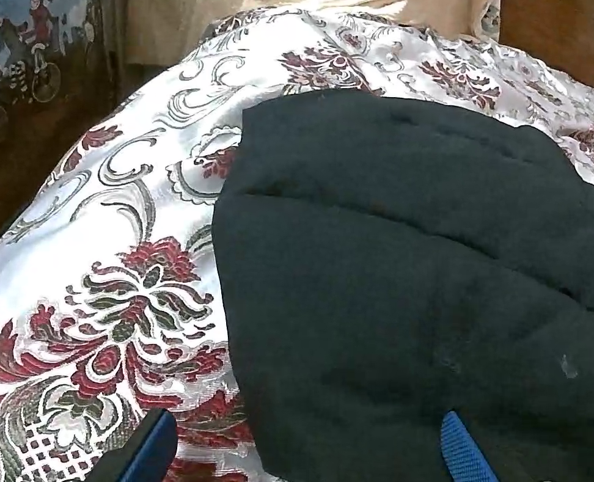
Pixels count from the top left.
please estimate depth for the spot at (359, 448)
0.113 m

Please verify whether the lens is less than 0.29 m from the spot at (93, 379). Answer yes or no.
Yes

Taking depth into account, what's the distance between the spot at (359, 448) and the spot at (142, 29)?
1.210 m

The spot at (243, 297): more than 0.093 m from the lens or not? Answer yes or no.
Yes

closer to camera: the spot at (421, 79) or the spot at (142, 29)?
The spot at (421, 79)

What distance separates the spot at (121, 110) from the camera?
0.307 m

